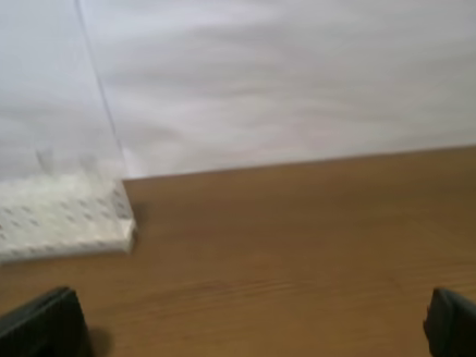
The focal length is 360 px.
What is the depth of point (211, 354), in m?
0.321
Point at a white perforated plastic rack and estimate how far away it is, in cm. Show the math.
Position in the image: (45, 216)
Endpoints: (41, 175), (49, 255)
Span in pixels = sqrt((49 - 41)**2 + (255 - 175)**2) = 80 px
Physical span ~ 10.1 cm
Distance from the camera = focal length * physical span / span in pixels = 360 * 10.1 / 80 = 45.5 cm
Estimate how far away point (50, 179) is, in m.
0.436
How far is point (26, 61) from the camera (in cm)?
50.1
